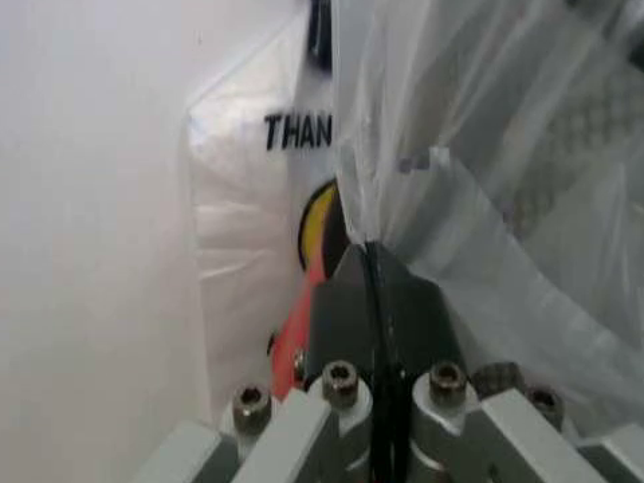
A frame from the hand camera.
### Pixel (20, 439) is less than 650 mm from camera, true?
yes

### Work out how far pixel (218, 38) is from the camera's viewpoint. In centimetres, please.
39.7

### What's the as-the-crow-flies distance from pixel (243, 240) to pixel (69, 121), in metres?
0.158

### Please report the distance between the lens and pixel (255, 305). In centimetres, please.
40.5

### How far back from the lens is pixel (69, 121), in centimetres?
36.0

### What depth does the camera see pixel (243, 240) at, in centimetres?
39.5

